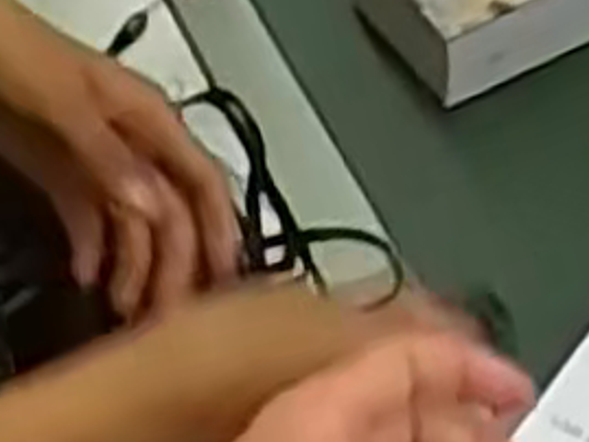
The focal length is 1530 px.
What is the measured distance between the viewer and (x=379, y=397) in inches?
17.77

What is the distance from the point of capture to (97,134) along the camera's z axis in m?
0.60

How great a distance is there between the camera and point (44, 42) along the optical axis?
23.31 inches

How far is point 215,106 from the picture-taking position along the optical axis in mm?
813

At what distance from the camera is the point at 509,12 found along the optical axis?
785mm

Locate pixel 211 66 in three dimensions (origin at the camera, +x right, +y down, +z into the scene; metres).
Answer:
(-0.046, -0.087, 0.872)

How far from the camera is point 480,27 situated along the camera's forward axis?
2.569ft

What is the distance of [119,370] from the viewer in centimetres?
49.5

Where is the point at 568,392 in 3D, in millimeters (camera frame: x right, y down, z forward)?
(112, 71, 623)

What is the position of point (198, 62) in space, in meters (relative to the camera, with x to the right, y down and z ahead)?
(-0.053, -0.089, 0.866)

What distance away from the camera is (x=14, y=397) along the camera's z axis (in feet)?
1.60

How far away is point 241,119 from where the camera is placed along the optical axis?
81.4 cm
